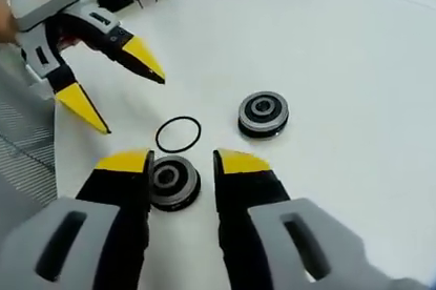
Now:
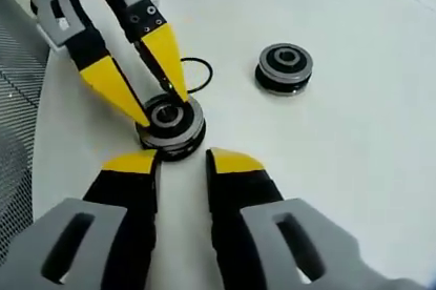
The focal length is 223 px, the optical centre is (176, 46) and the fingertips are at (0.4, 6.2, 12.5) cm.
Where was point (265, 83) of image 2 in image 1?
[247, 133]
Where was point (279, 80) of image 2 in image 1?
[259, 130]
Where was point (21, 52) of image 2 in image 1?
[28, 122]
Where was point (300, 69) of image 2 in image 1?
[277, 115]
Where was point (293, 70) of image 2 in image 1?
[270, 118]
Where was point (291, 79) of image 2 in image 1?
[270, 126]
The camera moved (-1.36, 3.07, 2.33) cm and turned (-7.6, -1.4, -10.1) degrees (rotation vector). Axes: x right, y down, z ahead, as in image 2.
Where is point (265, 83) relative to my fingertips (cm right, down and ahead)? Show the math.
Match in image 1: (247, 133)
Lens distortion: large, but it has little effect on this depth
Without the rotation = (247, 133) rotated by (7.6, 1.4, 10.1) degrees = (236, 112)
Shift in x = 236 - 265 = -29 px
Pixels from centre = 236 - 176 = 60 px
Depth = (focal length * move right - pixels from centre * move ahead) / shift = (223 * (-1.36) - 60 * 2.33) / (-29) = (-303.28 - 139.8) / (-29) = -443.08 / (-29) = 15.3 cm
Right of the camera: about 6.5 cm
Down from the camera: about 2.7 cm
Offset = (right, down, depth) - fingertips = (6.5, 2.7, 15.3) - (0.4, 6.2, 12.5) = (6.1, -3.5, 2.8) cm
Between the fingers? no
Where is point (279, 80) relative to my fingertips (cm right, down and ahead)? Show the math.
Match in image 1: (259, 130)
Lens distortion: too large to triangulate
Depth by eye: about 14.0 cm
Right of the camera: about 7.1 cm
Down from the camera: about 2.3 cm
Offset = (right, down, depth) - fingertips = (7.1, 2.3, 14.0) - (0.4, 6.2, 12.5) = (6.7, -3.9, 1.5) cm
Between the fingers? no
